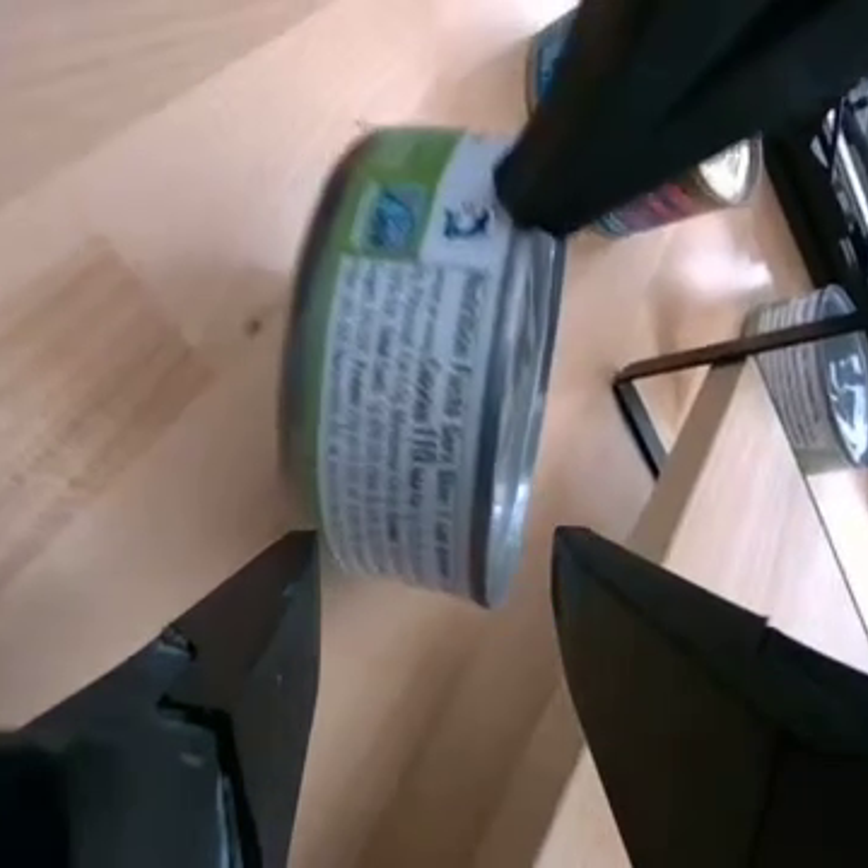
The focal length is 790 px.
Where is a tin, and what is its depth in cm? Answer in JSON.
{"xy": [425, 280], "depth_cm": 11.6}
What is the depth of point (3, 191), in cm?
13.3
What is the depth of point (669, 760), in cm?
7.5
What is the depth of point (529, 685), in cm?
21.3
